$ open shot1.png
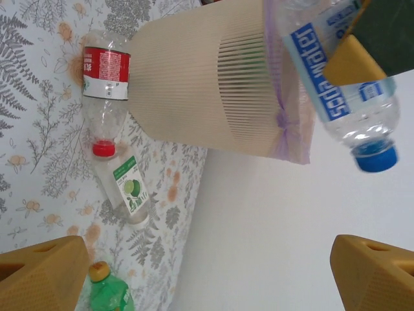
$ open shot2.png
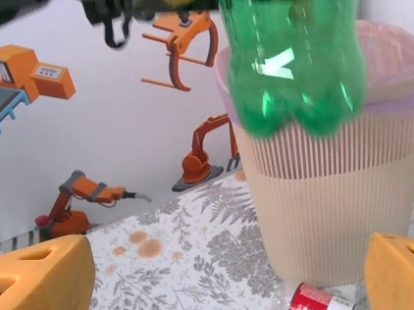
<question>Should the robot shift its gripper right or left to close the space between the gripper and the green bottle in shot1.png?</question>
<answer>left</answer>
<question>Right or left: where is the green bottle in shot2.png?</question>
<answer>right</answer>
